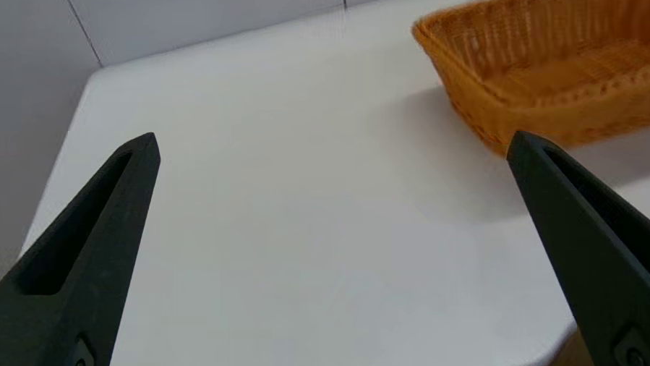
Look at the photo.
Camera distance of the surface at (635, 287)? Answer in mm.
80 mm
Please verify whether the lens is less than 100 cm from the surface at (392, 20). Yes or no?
Yes
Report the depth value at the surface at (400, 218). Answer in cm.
41.0 cm
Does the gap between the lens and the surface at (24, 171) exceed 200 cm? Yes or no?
No
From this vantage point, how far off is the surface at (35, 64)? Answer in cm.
66.2 cm
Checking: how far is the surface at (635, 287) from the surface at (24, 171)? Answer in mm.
896 mm
